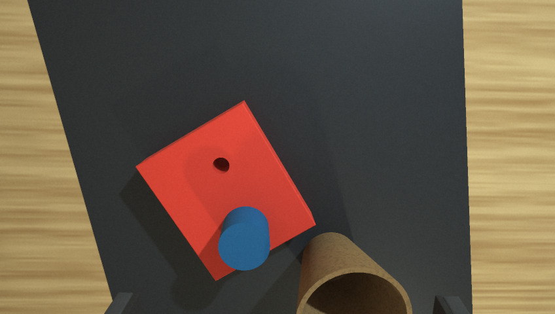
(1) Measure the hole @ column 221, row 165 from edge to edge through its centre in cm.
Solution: 1.0
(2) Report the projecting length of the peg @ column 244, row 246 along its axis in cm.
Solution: 2.5
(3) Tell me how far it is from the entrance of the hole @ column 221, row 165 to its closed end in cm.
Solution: 1.6
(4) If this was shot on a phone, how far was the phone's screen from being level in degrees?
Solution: 13
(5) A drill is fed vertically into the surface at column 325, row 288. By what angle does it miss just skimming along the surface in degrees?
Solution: 10
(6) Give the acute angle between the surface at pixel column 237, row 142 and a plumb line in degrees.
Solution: 90
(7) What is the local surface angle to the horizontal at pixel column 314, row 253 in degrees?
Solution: 80
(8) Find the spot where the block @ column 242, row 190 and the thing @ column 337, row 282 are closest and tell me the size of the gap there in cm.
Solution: 1.4
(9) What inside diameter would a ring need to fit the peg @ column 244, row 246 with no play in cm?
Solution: 2.8
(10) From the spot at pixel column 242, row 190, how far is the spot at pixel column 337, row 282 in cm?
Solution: 9.9
